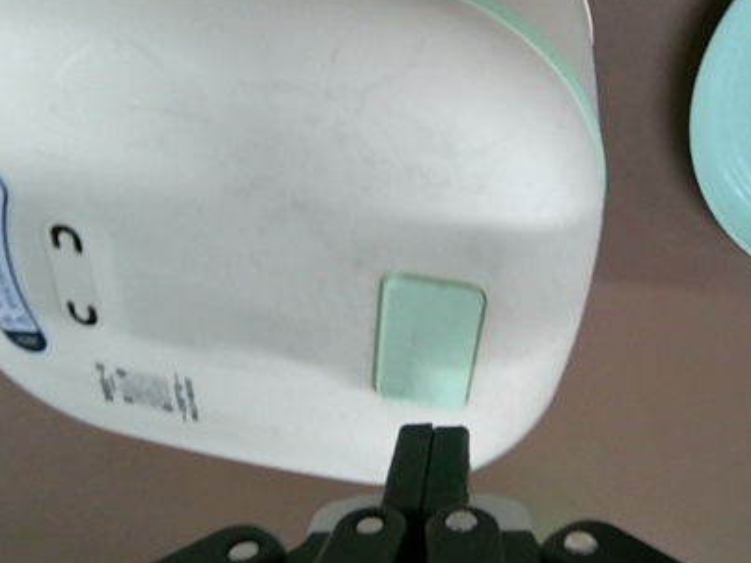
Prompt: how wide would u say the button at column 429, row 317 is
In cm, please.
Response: Around 2.5 cm

